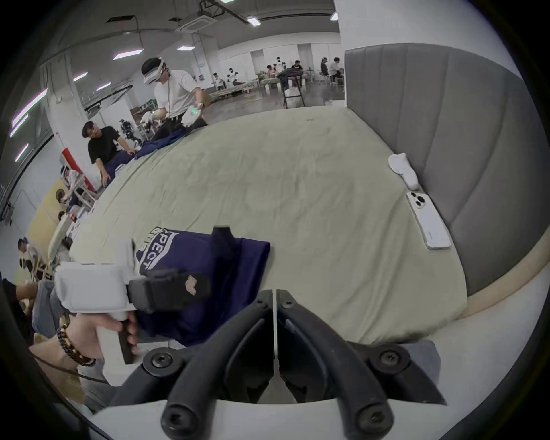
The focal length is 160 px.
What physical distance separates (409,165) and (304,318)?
0.479 metres

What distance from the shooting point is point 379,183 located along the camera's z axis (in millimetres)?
348

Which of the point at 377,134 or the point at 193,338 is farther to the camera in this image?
the point at 377,134

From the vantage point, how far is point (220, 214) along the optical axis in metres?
0.374

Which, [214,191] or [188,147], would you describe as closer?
[214,191]

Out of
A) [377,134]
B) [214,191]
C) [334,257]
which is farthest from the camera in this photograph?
[377,134]

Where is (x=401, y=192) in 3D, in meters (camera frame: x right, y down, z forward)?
(0.311, -0.068, 0.318)

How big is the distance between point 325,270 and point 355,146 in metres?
0.433

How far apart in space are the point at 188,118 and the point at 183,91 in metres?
0.351

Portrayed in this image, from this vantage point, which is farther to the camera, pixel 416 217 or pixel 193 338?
pixel 416 217

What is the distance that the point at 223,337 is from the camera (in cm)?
6.0

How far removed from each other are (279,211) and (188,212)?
0.249m

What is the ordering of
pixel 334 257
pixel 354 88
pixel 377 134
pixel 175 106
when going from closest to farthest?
1. pixel 334 257
2. pixel 377 134
3. pixel 354 88
4. pixel 175 106

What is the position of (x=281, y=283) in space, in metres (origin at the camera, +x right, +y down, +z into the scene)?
(0.010, 0.102, 0.253)

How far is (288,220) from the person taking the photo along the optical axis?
328 millimetres

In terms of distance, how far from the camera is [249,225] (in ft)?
1.109

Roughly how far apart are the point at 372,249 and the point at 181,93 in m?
1.701

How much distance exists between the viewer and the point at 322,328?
0.210 ft

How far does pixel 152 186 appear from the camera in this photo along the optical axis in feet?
1.833

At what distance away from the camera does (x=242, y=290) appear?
0.244 meters

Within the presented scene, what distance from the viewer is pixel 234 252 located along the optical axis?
0.276 meters

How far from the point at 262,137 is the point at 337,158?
32.7cm

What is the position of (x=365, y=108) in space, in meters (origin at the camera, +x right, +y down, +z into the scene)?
(0.411, -0.507, 0.551)
